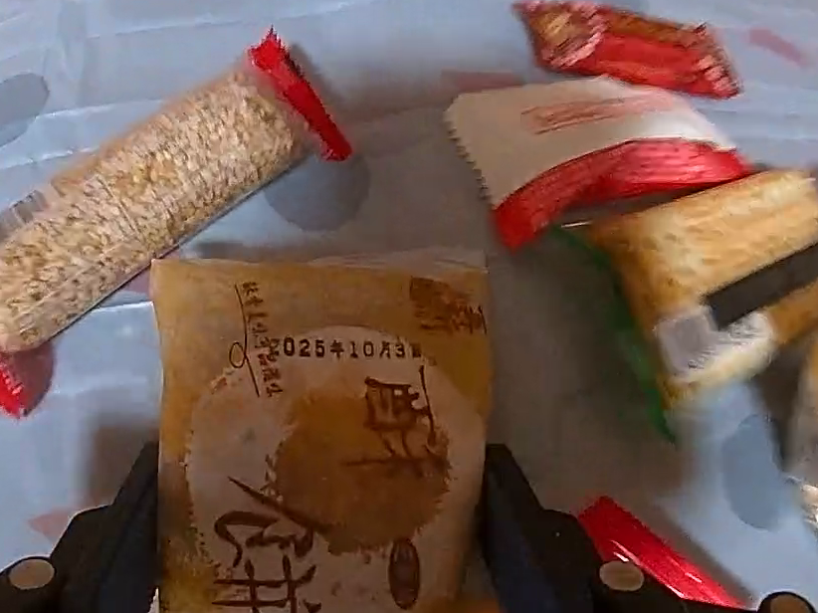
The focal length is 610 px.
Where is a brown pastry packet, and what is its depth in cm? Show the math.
Pixel: (319, 393)
Endpoints: (161, 452), (485, 448)
Apparent size = sqrt((485 - 161)**2 + (452 - 448)**2) = 324 px
True size ~ 5.7 cm
Depth = focal length * true size / apparent size = 610 * 5.7 / 324 = 10.7 cm
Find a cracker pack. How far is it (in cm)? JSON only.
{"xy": [717, 275], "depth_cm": 12.6}
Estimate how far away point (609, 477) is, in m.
0.125
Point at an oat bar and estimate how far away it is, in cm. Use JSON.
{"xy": [130, 215], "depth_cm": 13.2}
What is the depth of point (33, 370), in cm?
13.4
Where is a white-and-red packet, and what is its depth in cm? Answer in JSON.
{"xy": [588, 153], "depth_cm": 14.2}
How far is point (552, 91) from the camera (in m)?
0.156
